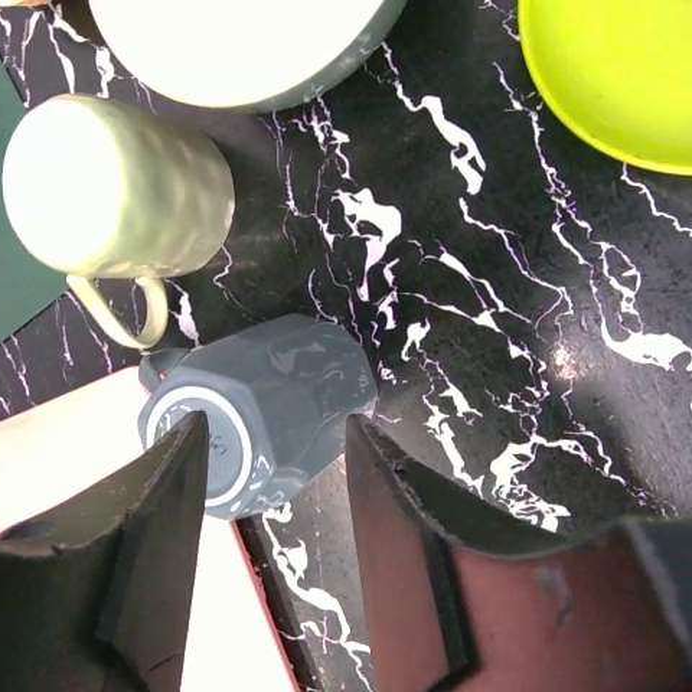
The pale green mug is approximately 11.3 centimetres in width.
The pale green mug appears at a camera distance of 24.1 centimetres.
